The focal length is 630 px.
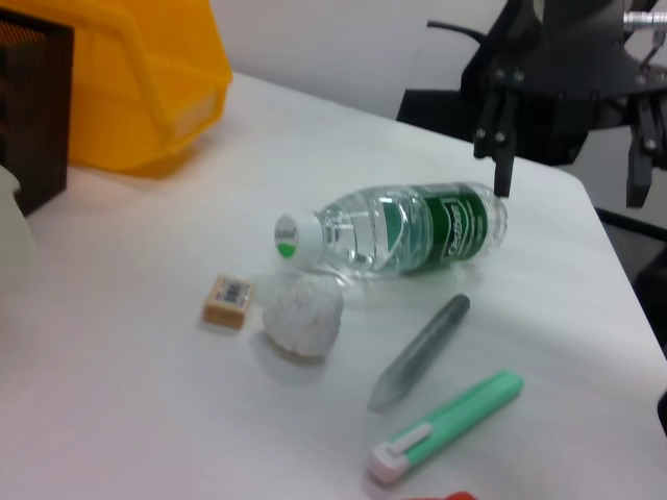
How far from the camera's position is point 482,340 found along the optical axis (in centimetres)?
40.0

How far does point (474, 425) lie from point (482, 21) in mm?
2229

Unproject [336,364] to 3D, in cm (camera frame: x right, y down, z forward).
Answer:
(0.5, 6.1, 34.3)

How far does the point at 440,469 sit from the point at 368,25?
610 mm

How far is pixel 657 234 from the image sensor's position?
290.5 cm

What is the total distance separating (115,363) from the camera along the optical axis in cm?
30.4

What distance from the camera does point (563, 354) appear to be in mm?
410

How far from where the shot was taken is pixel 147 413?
282 mm

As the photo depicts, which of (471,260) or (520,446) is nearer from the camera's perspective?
(520,446)

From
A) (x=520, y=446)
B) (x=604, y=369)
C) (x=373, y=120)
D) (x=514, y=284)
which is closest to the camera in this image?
(x=520, y=446)

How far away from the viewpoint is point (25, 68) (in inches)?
13.44

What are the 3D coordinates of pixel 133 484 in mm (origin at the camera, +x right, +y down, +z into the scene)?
(-75, 91, 249)

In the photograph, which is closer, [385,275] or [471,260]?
[385,275]

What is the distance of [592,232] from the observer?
61.1 cm

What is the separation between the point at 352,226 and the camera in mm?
394

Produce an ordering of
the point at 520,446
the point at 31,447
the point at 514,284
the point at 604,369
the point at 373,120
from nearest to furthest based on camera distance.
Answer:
the point at 31,447 < the point at 520,446 < the point at 604,369 < the point at 514,284 < the point at 373,120

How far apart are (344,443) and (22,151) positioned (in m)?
0.241

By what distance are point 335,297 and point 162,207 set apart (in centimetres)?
17.2

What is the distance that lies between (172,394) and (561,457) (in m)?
0.196

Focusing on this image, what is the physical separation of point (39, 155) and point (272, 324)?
0.178m

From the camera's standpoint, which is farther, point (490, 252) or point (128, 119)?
point (490, 252)

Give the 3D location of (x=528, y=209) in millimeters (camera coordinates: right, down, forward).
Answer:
(198, -42, 623)

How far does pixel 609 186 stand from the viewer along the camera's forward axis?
276.7 cm
